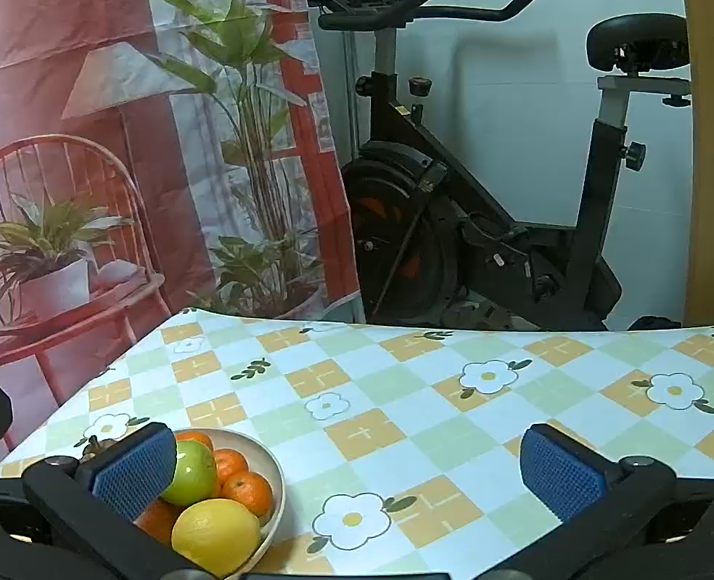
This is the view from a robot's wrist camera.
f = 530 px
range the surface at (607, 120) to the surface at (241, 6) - 779 mm
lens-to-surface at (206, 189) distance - 1090 mm
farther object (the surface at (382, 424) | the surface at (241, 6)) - The surface at (241, 6)
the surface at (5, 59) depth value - 742 mm
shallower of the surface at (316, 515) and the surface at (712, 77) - The surface at (316, 515)
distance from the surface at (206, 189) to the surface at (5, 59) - 500 mm
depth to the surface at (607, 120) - 885 mm
